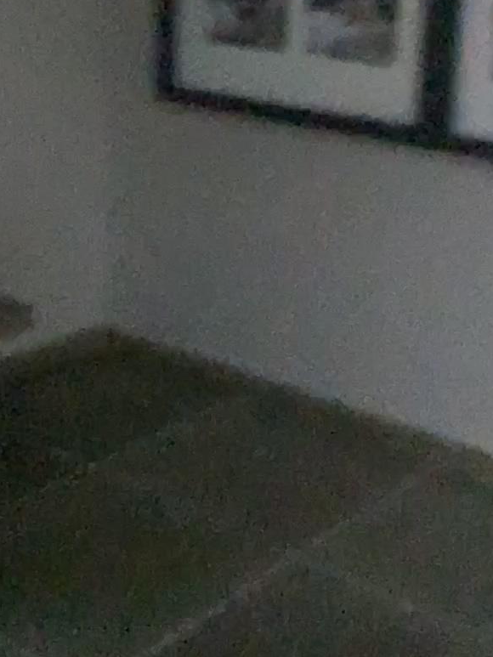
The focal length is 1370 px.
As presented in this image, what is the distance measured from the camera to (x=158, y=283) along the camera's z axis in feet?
14.5

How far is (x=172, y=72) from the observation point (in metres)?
4.15

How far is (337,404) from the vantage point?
4084 mm

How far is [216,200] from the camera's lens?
4.19 metres

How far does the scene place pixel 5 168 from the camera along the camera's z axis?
4040mm

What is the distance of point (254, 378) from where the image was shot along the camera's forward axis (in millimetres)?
4251

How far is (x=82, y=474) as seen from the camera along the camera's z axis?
12.0ft

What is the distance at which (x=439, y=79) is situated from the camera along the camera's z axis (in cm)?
359

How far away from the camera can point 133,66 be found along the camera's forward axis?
4283 millimetres
